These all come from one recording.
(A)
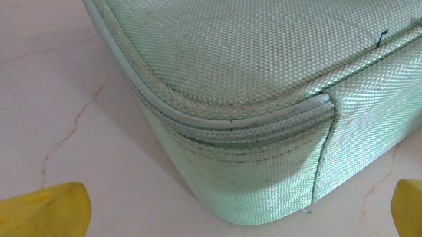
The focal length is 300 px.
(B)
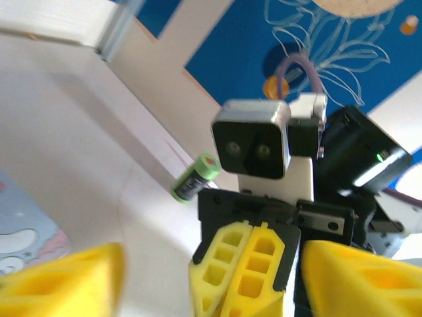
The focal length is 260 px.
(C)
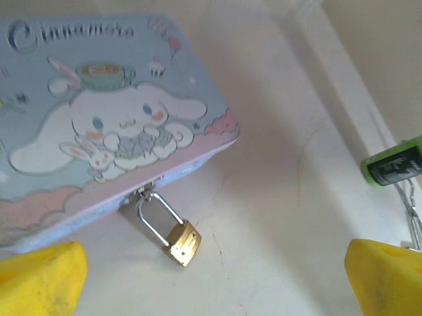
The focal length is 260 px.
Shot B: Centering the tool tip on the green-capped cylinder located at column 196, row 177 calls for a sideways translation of 1.4 in to the left.
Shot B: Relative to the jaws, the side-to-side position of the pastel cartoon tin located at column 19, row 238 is 7.2 in to the left.
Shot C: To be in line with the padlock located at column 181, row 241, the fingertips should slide 1.1 in to the left.
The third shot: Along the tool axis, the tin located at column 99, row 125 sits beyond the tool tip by 3.2 in.
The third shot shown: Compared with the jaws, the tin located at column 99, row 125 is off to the left.
